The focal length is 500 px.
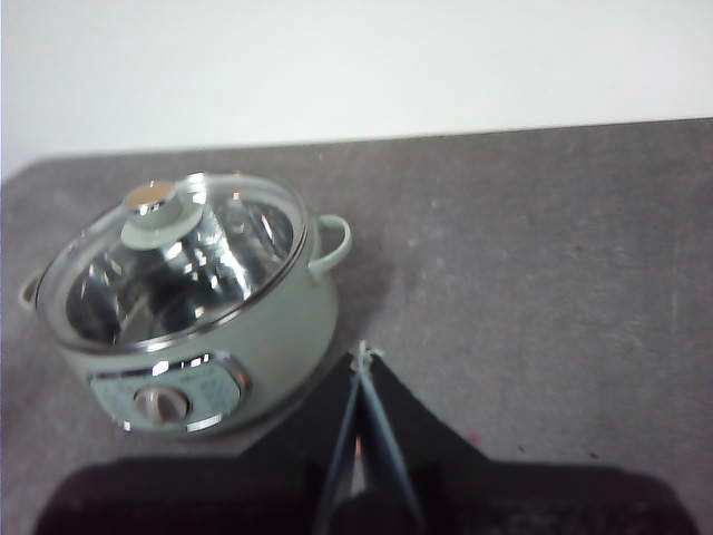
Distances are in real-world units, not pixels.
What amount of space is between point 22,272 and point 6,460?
0.330 m

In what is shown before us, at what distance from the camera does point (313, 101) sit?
2.654 ft

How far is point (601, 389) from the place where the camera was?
0.416 m

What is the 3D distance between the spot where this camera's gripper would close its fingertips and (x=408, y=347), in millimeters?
360

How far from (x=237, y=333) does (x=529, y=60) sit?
1.833 ft

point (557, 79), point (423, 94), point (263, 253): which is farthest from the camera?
point (423, 94)

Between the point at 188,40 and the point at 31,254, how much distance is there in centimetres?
40.0

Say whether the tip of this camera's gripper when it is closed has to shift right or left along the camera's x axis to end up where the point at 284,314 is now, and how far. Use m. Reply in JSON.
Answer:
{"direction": "left", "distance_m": 0.065}

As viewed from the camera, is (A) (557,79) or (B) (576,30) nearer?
(B) (576,30)

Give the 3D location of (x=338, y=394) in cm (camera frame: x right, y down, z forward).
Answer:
(-0.6, 2.6, 10.2)

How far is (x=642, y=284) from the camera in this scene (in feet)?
1.607

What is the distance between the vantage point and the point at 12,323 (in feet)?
2.057

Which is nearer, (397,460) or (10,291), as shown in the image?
(397,460)

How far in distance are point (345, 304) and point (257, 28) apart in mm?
464

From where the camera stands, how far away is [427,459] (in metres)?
0.079

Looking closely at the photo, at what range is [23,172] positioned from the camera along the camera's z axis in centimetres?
98.2

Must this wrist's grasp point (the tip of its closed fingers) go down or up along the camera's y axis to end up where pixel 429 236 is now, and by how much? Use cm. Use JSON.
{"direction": "up", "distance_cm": 6.1}

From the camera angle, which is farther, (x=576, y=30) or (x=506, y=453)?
(x=576, y=30)

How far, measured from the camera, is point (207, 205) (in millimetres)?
499

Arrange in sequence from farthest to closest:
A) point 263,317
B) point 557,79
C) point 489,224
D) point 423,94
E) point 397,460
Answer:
point 423,94 → point 557,79 → point 489,224 → point 263,317 → point 397,460

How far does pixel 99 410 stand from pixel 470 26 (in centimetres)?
64.2

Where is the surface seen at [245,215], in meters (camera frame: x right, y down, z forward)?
(-0.121, -0.051, 0.506)

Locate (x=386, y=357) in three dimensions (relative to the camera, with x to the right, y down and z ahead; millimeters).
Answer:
(20, 88, 483)

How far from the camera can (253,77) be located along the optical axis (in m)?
0.804

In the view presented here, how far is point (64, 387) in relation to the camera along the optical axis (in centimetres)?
53.0

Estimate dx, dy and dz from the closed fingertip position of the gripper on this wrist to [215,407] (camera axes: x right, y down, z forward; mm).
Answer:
(-117, 85, 260)

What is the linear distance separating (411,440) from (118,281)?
48.0 cm
